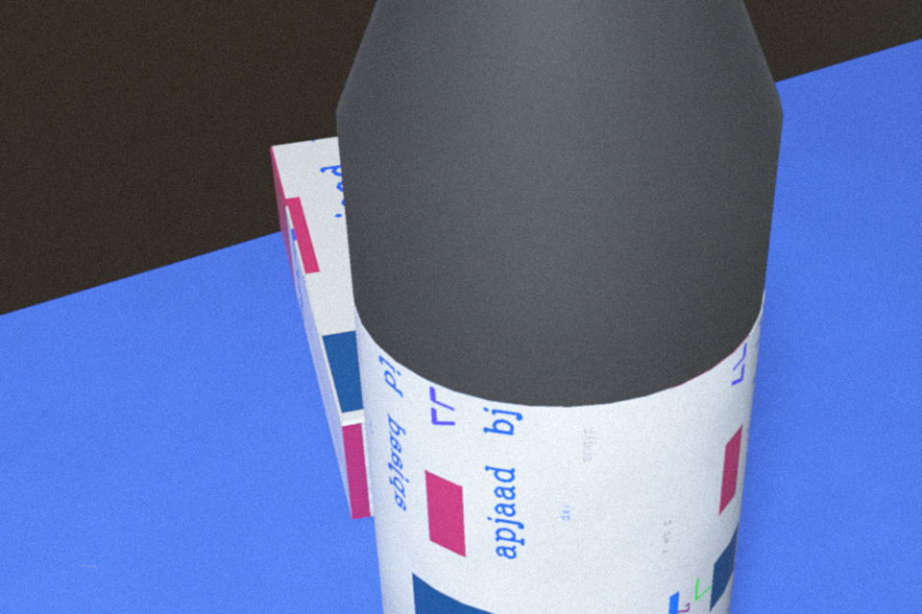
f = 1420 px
further back: point (121, 87) or point (765, 571): point (121, 87)
which nearer point (497, 407) vs point (238, 53): point (497, 407)
point (507, 469) range from camera (feet): 0.8
point (349, 41) depth estimate (feet): 7.5
lens-to-point (126, 162) distance (feet): 6.5
